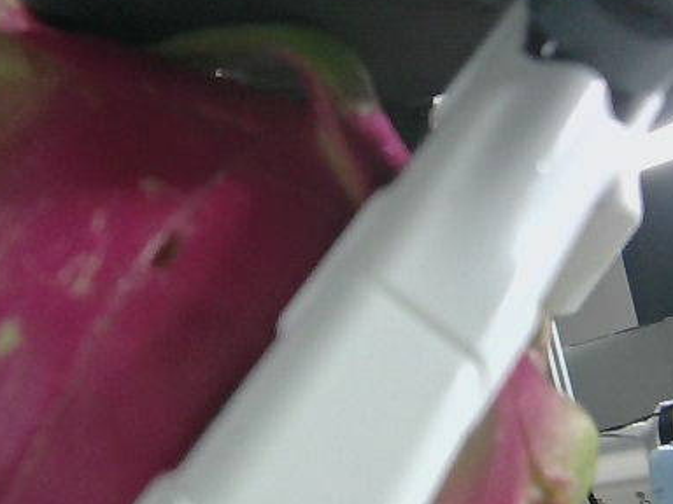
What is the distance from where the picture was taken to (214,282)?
80mm

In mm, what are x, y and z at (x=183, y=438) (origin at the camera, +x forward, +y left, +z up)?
(76, 15, -18)

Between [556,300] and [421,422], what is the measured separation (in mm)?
72

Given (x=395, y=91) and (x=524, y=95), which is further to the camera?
(x=395, y=91)

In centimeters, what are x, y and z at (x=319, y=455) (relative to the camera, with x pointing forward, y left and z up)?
(6.4, 0.1, -1.6)

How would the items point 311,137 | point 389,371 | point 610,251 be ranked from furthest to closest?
point 610,251, point 311,137, point 389,371

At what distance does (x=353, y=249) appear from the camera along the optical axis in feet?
0.238

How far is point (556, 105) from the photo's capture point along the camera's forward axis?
7.5cm

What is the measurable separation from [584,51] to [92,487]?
0.060 meters

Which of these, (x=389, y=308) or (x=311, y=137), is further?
(x=311, y=137)

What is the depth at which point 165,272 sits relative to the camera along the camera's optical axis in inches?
3.11

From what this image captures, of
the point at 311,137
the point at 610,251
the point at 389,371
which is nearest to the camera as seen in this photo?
the point at 389,371

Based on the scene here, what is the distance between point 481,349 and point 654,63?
0.030 m

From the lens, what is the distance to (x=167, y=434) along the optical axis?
76 mm

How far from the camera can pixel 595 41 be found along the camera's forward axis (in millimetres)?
74

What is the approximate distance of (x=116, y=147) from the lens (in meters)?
0.083

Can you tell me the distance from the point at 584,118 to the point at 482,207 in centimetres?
1.4

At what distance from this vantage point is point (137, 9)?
95 millimetres

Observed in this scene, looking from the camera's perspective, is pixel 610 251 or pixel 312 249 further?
pixel 610 251

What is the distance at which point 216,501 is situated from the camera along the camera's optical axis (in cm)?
6.2

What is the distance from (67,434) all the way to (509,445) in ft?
0.154

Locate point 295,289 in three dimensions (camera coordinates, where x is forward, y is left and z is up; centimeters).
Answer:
(8.3, 0.4, -0.4)
